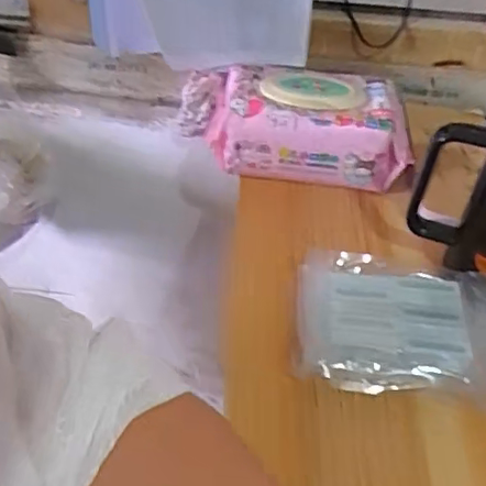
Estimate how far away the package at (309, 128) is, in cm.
62.9
